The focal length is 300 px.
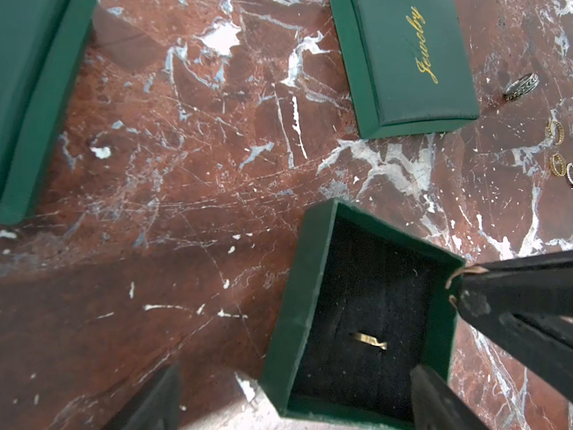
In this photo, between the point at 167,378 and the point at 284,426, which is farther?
the point at 284,426

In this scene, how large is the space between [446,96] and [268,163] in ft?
0.386

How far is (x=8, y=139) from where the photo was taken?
0.285 feet

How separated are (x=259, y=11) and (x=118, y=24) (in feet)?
0.229

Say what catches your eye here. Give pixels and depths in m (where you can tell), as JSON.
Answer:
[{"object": "lid", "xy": [405, 50], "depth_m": 0.168}, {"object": "gold ring", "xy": [368, 340]}]

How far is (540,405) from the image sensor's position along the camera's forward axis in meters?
0.204

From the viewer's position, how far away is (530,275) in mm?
87

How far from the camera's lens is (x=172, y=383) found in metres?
0.092

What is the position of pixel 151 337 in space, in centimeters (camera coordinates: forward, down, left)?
(12.4, 4.7, 5.5)

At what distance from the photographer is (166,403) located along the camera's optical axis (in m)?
0.087

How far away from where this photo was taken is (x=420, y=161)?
0.192 m

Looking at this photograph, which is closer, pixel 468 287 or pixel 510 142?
pixel 468 287

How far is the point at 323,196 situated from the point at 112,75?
11.0cm

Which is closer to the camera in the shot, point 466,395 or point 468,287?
point 468,287

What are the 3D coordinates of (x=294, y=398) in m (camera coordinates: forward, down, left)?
(0.120, 0.069, -0.004)

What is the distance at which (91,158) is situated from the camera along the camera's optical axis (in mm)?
124

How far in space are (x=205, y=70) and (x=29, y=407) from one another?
14.4 cm

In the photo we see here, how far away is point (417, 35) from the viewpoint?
0.174 metres
